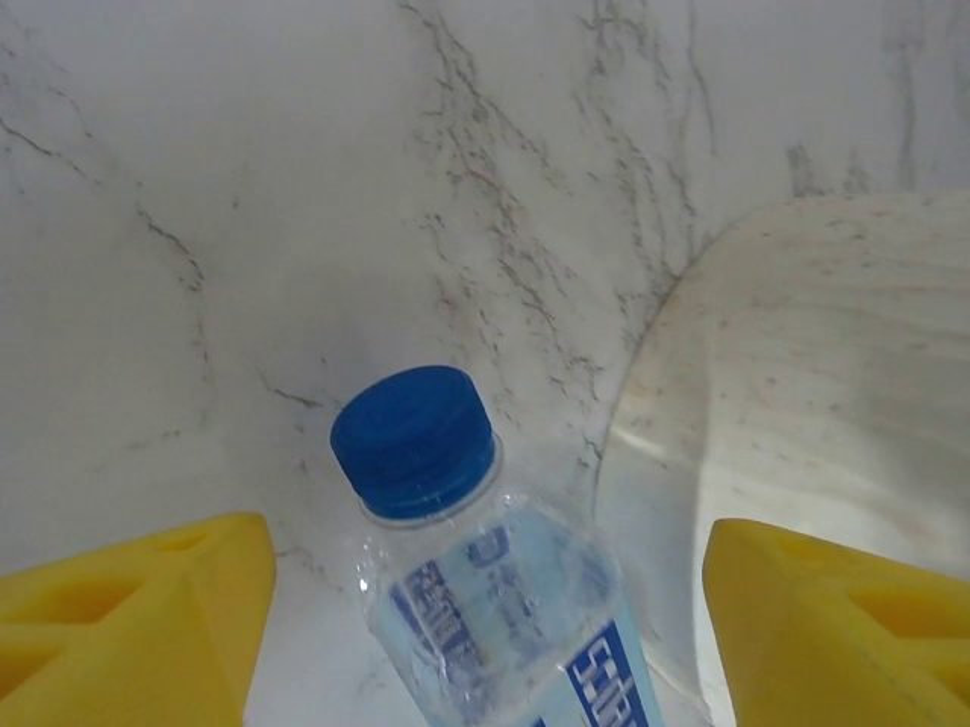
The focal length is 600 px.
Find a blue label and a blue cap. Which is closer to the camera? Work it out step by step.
Blue label: at (600, 674), depth ≈ 13.9 cm
Blue cap: at (413, 443), depth ≈ 11.7 cm
Depths: 11.7 < 13.9
Closer to the camera: blue cap
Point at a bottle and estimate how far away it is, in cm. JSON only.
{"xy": [500, 614], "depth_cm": 13.2}
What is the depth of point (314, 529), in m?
0.150
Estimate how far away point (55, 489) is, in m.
0.114
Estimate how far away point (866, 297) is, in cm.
16.1
